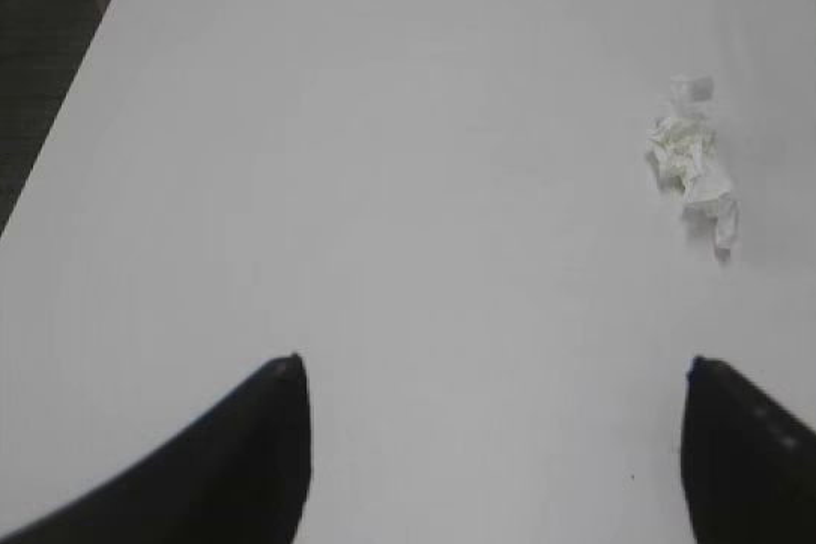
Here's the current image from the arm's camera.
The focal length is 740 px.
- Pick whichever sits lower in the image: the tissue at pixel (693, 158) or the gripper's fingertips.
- In the image, the gripper's fingertips appear lower than the tissue at pixel (693, 158).
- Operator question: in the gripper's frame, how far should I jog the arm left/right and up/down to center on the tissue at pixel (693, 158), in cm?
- You'd move 10.7 centimeters right and 3.5 centimeters down.
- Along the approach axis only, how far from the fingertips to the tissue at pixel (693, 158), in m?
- About 0.273 meters along the axis.
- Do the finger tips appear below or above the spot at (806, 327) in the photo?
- The finger tips appear below the spot at (806, 327) in the photo.
